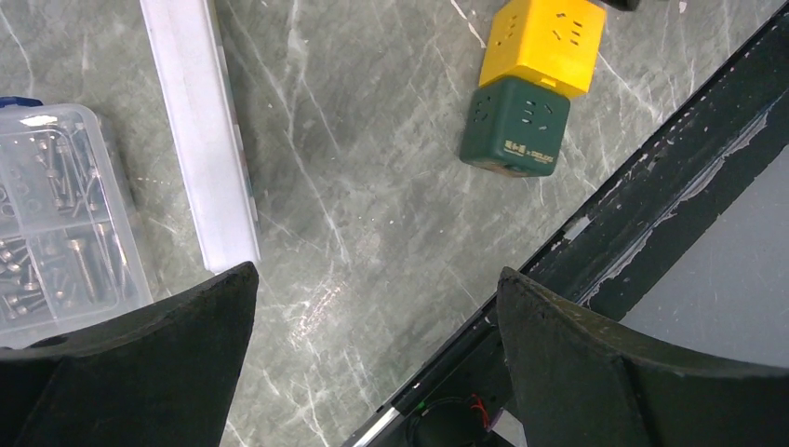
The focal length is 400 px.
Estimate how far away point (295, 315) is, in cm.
32.2
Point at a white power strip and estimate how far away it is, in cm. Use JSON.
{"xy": [181, 27], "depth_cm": 19.5}
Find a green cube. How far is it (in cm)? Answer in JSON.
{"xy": [516, 123], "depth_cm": 27.3}
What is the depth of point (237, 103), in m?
0.280
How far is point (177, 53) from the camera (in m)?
0.197
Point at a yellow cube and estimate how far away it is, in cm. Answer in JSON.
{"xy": [546, 32], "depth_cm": 26.1}
